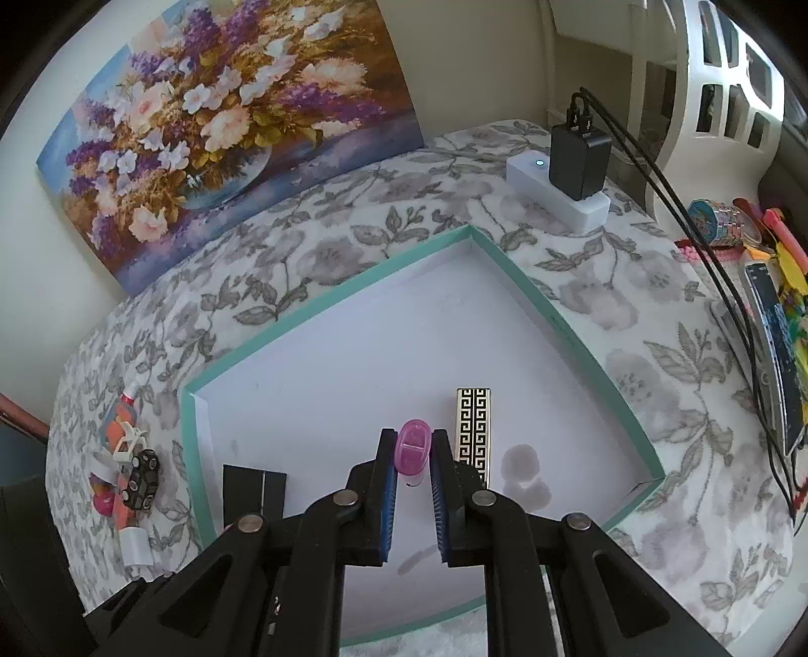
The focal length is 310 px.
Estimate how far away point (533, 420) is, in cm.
18.1
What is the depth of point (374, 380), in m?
0.218
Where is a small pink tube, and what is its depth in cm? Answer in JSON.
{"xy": [413, 448], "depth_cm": 10.9}
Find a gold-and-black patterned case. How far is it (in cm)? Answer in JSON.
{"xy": [473, 430], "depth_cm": 17.2}
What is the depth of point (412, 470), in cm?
10.8
